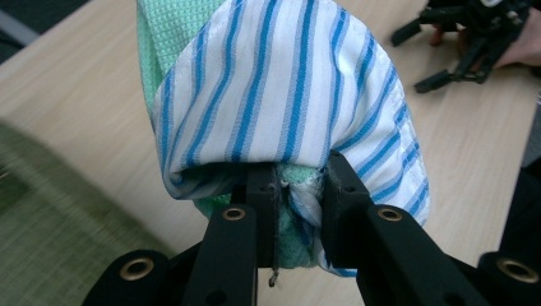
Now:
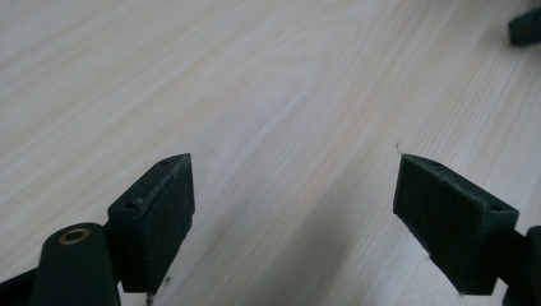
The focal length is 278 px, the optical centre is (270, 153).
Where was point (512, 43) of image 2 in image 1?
[417, 92]
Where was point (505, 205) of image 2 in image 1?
on the gripper
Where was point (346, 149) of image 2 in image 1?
hidden
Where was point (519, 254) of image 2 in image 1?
on the gripper
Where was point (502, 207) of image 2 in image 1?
on the gripper
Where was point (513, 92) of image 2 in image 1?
[416, 115]
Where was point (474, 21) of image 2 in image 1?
[399, 76]
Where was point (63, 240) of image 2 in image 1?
on the gripper
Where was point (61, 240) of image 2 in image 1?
on the gripper
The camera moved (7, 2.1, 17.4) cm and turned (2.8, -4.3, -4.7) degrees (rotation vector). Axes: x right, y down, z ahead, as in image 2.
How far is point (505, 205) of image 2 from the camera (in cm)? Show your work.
In image 1: it moves with the camera, so can't triangulate
Depth by eye ~ 6.4 cm
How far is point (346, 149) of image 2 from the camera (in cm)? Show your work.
In image 1: hidden, so can't triangulate
Depth by eye ~ 14.2 cm
